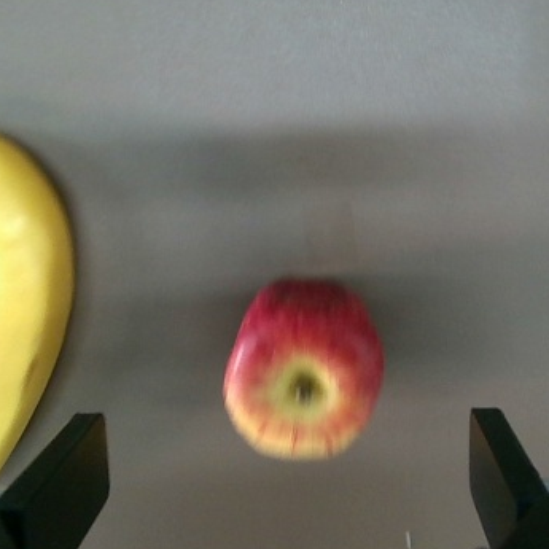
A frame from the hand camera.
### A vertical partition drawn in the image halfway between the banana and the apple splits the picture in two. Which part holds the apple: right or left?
right

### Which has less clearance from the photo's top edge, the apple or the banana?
the banana

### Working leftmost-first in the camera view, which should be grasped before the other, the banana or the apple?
the banana

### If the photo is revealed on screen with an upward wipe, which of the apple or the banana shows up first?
the apple

